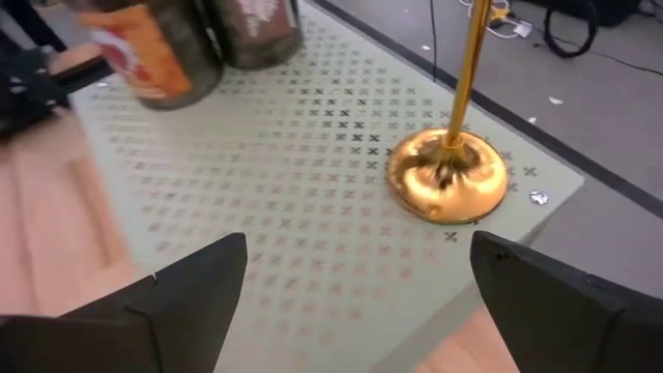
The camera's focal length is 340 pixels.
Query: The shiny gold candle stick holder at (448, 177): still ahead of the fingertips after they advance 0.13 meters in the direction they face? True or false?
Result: False
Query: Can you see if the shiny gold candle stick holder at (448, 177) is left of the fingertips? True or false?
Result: False
